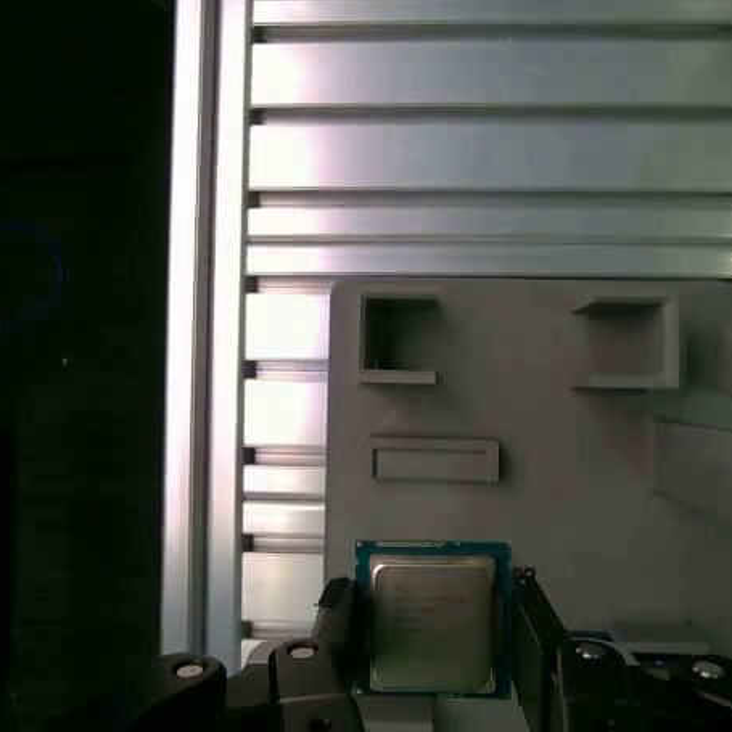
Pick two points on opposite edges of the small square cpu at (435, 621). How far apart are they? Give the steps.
Physical span ≈ 3.4 cm
Edge pixels: (435, 542), (435, 694)
Span in the image = 694 - 542 = 152 px
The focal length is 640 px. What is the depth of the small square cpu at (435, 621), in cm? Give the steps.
Depth = focal length × physical span / span in the image = 640 × 3.4 / 152 = 14.3 cm
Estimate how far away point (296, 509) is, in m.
0.29
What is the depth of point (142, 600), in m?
1.13
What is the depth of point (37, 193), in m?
1.18
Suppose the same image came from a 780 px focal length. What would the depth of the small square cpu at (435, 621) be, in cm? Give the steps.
Depth = focal length × physical span / span in the image = 780 × 3.4 / 152 = 17.4 cm
